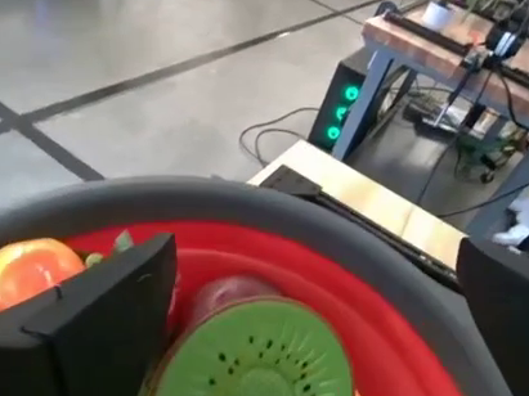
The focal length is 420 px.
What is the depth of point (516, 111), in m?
1.233
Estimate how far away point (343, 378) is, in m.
0.106
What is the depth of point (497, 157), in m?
2.472
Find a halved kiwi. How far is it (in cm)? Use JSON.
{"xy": [258, 365], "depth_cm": 9.9}
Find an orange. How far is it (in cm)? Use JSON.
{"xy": [25, 274], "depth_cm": 12.0}
